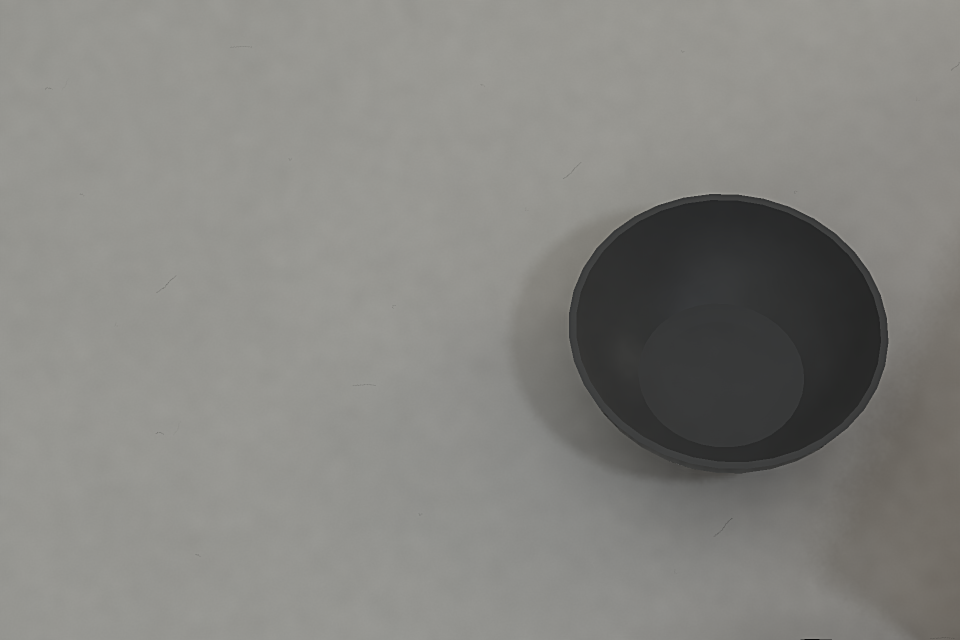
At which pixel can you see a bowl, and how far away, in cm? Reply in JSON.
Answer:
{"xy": [728, 332], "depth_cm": 124.7}

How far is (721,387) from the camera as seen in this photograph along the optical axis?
123.3 cm

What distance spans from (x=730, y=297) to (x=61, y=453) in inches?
11.24

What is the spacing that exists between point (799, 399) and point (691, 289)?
6.6 cm

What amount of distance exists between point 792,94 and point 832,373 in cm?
15.0

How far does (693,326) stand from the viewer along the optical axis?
1.248 metres

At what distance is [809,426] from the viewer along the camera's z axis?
3.980 ft

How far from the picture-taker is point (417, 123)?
1305mm

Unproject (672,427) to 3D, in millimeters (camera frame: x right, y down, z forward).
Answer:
(79, 44, 1223)

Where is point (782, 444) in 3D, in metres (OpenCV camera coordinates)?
(0.123, 0.051, 1.211)

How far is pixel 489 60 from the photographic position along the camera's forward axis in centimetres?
132.3

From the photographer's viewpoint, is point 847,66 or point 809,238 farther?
point 847,66

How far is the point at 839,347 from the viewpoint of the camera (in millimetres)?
1228

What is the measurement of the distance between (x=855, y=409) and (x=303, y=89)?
0.295 metres

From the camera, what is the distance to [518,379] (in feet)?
4.067

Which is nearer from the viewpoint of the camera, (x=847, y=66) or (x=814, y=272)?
(x=814, y=272)

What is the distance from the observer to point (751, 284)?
4.104ft
